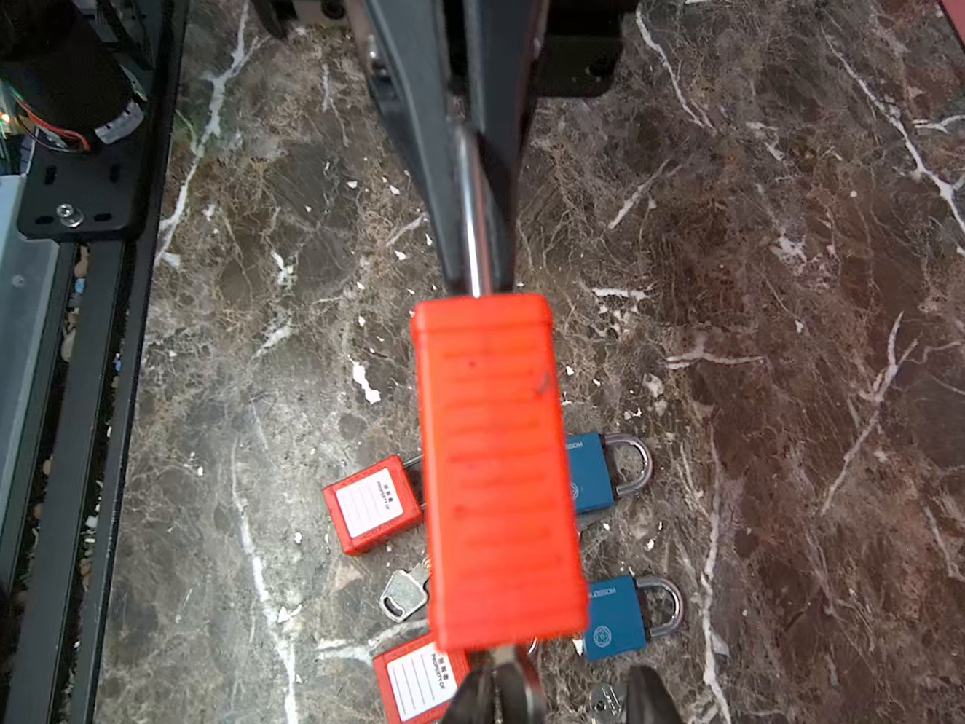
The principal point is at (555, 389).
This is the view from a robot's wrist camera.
Determine where the white label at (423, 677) lies with respect to the gripper's fingertips, reporting x, y, z in inches with camera axes x right, y up, z forward.
-2.6, -3.1, 6.3
where's the silver key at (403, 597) relative to the fingertips? xyz in inches, axes x right, y up, z forward
-3.4, -2.0, 7.4
